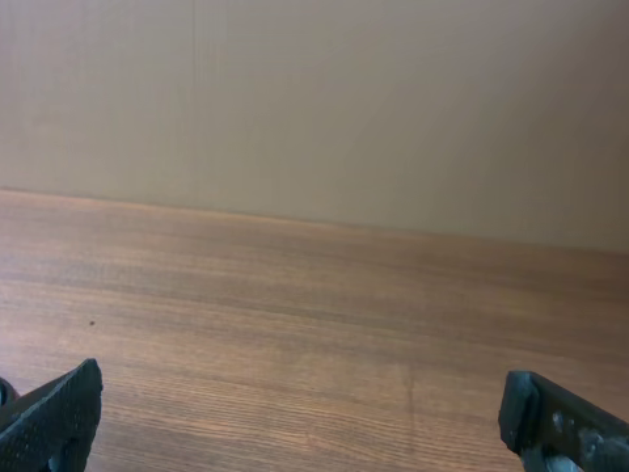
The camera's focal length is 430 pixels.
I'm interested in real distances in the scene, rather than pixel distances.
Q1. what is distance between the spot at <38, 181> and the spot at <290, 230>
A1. The direct distance between the spot at <38, 181> and the spot at <290, 230> works out to 412 mm.

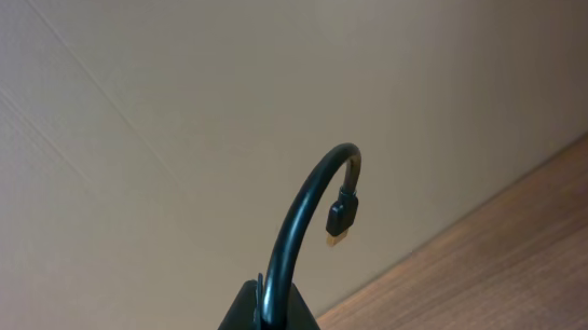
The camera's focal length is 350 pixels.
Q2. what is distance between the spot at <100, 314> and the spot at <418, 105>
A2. The direct distance between the spot at <100, 314> and the spot at <418, 105> works out to 579 mm.

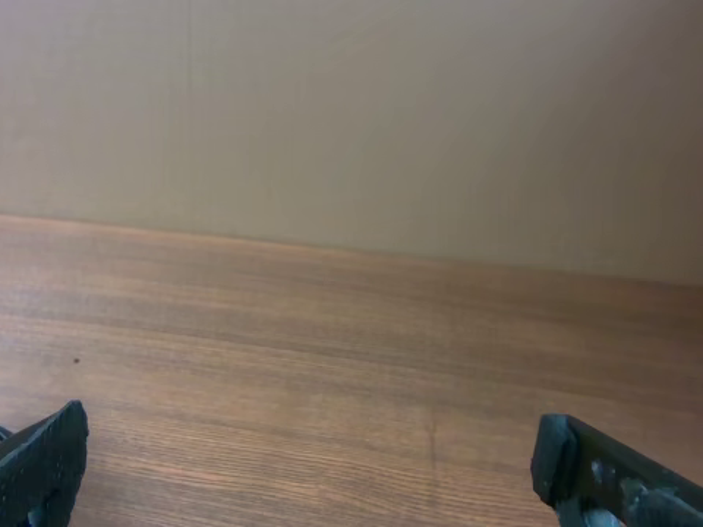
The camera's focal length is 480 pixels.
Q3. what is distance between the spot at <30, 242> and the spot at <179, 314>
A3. The direct distance between the spot at <30, 242> and the spot at <179, 314> works out to 266 mm.

